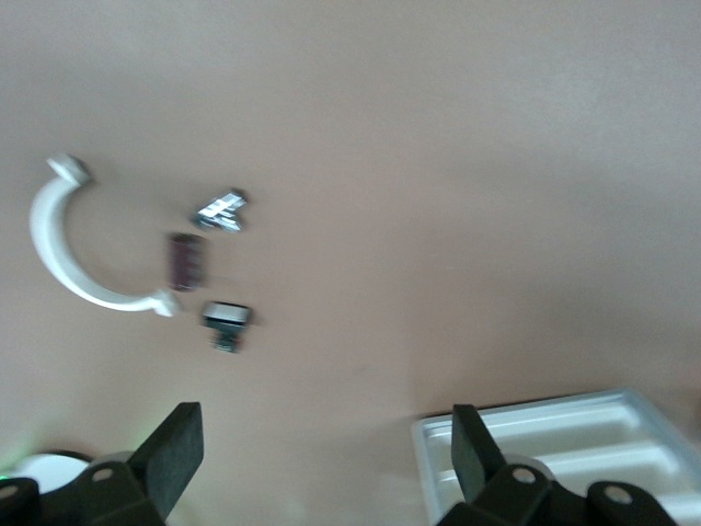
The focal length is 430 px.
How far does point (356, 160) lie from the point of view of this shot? 443 millimetres, roughly.
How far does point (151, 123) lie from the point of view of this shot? 432 millimetres, roughly.
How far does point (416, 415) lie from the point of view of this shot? 577 millimetres, roughly.
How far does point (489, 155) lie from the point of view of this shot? 438 millimetres, roughly.
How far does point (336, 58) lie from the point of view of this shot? 405 millimetres, roughly.
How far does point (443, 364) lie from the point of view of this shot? 542 millimetres, roughly.
